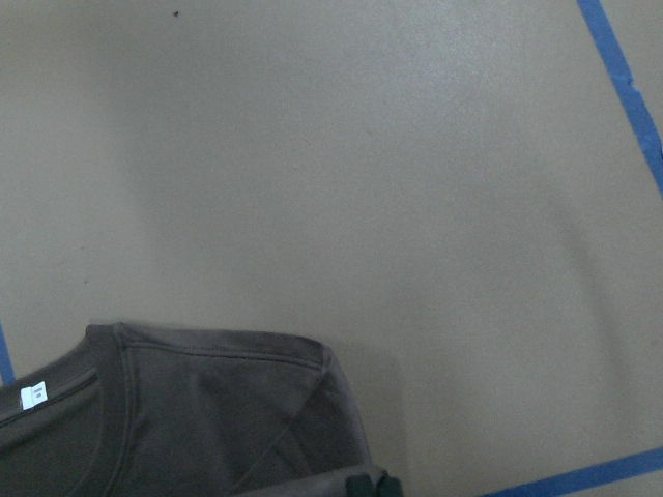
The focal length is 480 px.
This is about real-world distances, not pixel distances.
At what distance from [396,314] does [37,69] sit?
0.931ft

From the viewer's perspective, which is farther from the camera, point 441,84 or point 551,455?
point 441,84

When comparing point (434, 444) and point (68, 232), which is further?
point (68, 232)

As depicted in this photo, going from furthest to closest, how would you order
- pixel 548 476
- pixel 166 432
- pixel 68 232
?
pixel 68 232 → pixel 166 432 → pixel 548 476

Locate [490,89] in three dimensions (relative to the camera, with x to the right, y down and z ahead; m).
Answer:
(0.085, -0.085, 0.257)

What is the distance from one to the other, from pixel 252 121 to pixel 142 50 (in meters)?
0.090

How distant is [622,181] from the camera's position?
24.1 centimetres

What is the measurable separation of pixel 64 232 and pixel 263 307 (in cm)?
14.2

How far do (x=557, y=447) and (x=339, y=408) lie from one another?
0.112 metres

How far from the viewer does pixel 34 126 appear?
1.036 feet

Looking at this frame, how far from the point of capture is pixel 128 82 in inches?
11.92

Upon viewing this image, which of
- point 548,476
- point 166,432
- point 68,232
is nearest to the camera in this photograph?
point 548,476

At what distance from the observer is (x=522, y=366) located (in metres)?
0.245

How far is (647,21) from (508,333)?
17.5cm

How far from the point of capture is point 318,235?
0.272 metres

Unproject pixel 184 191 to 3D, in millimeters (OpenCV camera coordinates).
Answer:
(-89, -34, 290)

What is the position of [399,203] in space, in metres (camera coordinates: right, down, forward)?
(0.037, -0.024, 0.264)

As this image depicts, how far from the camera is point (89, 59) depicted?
12.20 inches

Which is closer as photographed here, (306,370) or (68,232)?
(306,370)

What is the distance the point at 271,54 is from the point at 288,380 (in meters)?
0.189

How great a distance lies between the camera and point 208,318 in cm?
28.0

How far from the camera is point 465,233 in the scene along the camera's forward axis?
255 millimetres

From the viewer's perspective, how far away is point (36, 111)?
316 millimetres
